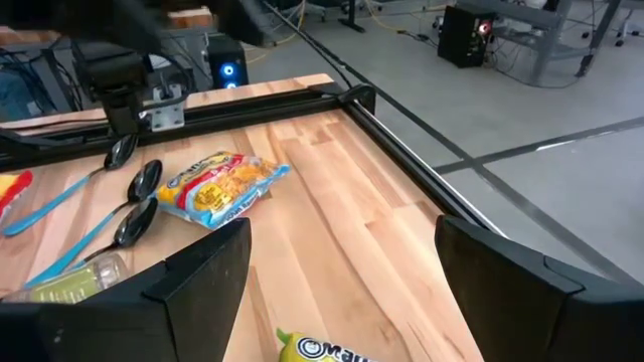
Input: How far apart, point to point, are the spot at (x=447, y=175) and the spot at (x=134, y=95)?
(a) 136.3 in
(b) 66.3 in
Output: b
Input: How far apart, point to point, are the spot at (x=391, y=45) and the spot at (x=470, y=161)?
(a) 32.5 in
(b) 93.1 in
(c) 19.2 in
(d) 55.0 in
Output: b
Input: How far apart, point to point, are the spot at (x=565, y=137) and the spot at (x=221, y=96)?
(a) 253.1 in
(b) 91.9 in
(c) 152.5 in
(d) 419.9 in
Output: b
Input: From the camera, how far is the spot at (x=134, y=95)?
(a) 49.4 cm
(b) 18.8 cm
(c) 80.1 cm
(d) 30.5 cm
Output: a
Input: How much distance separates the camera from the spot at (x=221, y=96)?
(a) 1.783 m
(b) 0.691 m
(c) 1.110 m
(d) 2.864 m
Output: b
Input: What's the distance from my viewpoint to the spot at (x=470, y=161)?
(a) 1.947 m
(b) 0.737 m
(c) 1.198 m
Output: a
